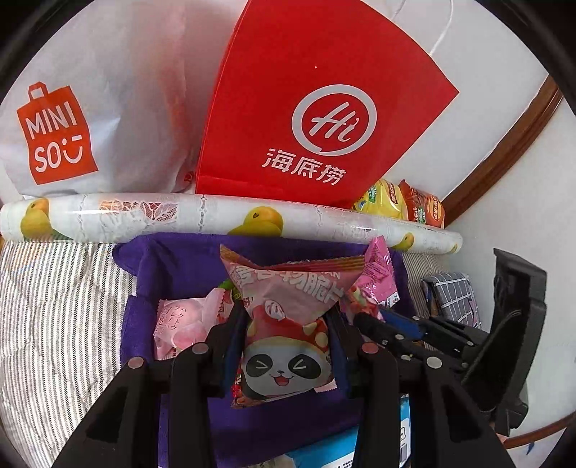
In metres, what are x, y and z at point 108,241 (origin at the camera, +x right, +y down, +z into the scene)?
(-0.175, -0.008, 0.169)

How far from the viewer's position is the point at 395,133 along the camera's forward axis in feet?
0.634

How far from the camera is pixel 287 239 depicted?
23.6cm

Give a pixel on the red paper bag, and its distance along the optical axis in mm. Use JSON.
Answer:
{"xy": [309, 107], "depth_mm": 162}

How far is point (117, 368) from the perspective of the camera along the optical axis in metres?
0.135

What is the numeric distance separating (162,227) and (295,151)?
14.7 centimetres

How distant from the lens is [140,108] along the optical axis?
11.5 cm

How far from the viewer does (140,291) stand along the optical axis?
0.487ft

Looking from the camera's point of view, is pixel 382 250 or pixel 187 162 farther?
pixel 382 250

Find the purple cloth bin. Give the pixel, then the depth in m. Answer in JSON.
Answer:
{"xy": [172, 274], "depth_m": 0.190}

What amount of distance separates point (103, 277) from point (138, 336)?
0.295ft

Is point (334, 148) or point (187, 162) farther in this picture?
point (187, 162)

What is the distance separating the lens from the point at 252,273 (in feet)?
0.338

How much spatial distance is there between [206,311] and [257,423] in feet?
0.401

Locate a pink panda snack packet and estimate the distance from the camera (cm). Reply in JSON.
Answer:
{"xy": [286, 341], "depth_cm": 8.7}

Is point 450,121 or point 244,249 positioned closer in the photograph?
point 244,249

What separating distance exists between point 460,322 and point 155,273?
51.3 cm

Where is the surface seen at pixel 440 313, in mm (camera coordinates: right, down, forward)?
(287, 118, 322)

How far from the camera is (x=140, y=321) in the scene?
13.6 cm

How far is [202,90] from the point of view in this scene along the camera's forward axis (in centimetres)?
20.9
